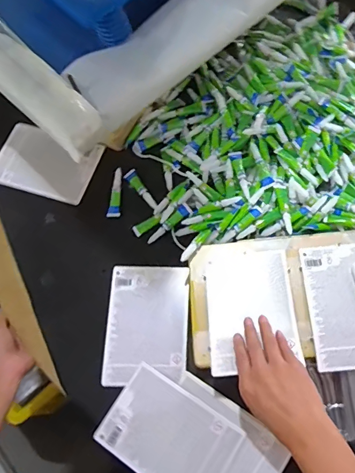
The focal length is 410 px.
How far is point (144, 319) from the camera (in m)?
0.580
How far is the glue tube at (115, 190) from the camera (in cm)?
65.6
